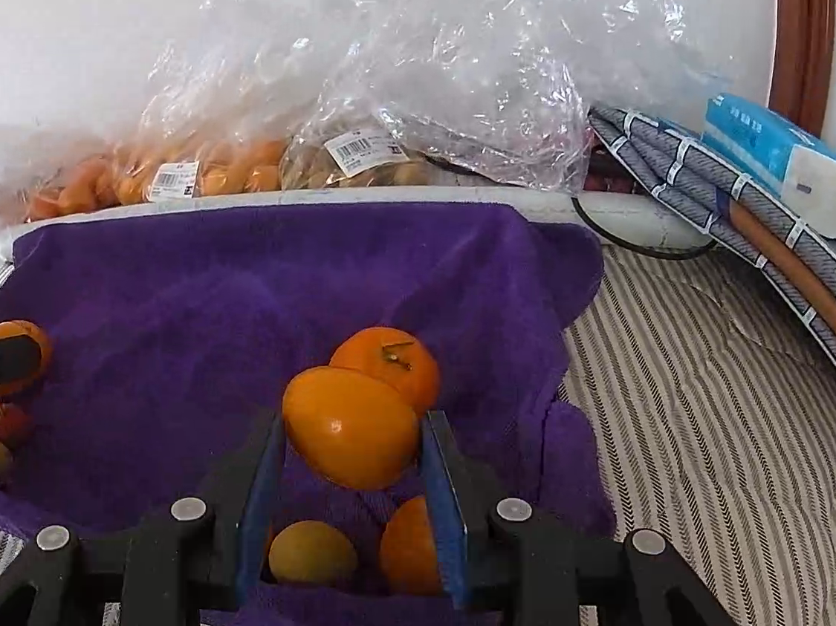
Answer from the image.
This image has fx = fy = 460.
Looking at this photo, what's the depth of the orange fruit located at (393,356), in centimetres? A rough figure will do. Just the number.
16
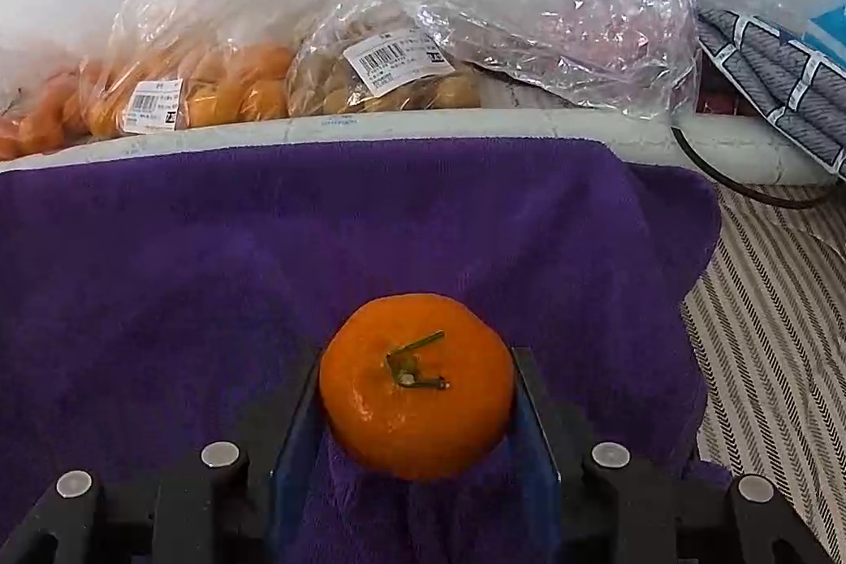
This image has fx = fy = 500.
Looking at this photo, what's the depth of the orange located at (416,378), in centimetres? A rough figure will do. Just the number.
9
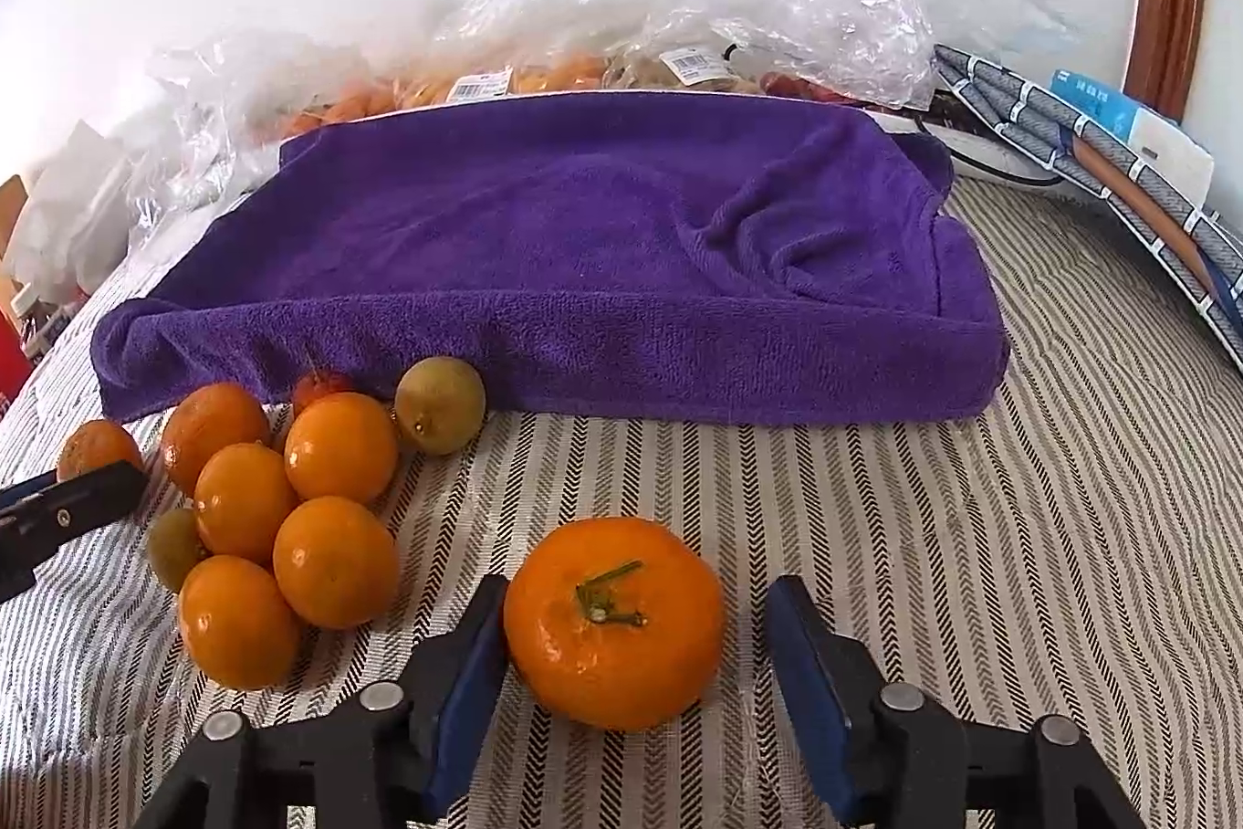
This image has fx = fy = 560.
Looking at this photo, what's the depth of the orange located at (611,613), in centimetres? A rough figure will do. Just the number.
9
